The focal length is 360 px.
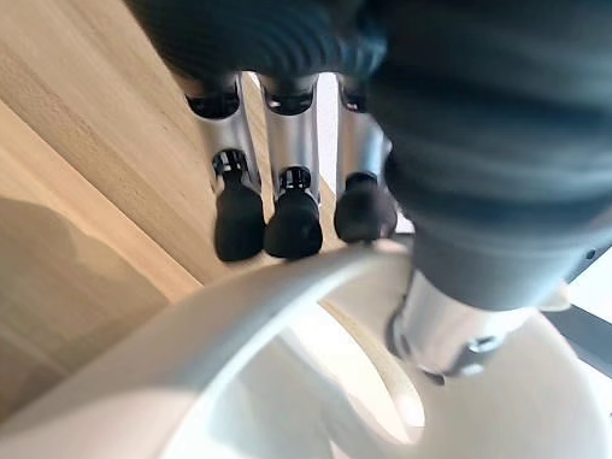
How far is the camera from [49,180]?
94 mm

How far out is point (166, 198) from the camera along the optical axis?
112mm

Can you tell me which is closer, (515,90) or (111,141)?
(515,90)

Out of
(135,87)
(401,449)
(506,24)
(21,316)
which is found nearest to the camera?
(506,24)

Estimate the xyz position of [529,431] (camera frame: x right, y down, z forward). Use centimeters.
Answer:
(6.3, 5.7, 9.7)

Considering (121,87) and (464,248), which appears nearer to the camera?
(464,248)

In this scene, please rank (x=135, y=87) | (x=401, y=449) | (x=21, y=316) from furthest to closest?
1. (x=401, y=449)
2. (x=135, y=87)
3. (x=21, y=316)

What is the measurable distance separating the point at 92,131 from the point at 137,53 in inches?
0.99

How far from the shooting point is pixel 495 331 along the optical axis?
0.240 feet

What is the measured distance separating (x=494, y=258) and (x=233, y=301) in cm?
5.7

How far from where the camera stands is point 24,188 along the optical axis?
0.088m

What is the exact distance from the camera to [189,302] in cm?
10.1

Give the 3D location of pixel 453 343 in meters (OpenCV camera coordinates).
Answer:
(0.034, 0.026, 0.081)

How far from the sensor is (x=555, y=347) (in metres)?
0.087

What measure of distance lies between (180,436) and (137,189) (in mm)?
72

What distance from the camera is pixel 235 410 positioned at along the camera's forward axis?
11.7cm

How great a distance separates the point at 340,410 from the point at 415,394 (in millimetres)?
30

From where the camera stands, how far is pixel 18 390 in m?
0.084

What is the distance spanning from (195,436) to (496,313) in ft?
0.290

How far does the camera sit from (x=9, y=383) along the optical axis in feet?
0.273

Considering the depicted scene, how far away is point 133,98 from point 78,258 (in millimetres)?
47

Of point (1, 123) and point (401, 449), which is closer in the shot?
point (1, 123)

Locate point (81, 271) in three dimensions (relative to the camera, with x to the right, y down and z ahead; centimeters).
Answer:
(-5.7, 1.1, 9.3)
